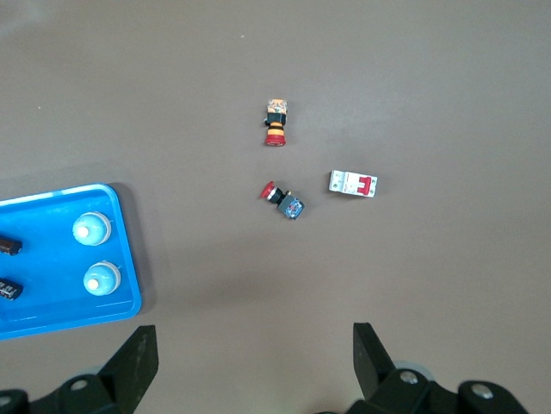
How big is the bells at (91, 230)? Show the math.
Actual span ≈ 6.1 cm
Opposite edges: (91, 212), (91, 245)
Span in pixels = 245 − 212 = 33 px
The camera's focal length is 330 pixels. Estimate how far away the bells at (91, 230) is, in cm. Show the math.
Distance = focal length × actual span ÷ span in pixels = 330 × 6.1 ÷ 33 = 61.0 cm
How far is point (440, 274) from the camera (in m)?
0.64
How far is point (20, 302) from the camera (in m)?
0.67
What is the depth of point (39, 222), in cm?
64.7
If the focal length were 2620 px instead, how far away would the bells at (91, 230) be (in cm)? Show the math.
Distance = focal length × actual span ÷ span in pixels = 2620 × 6.1 ÷ 33 = 484.3 cm
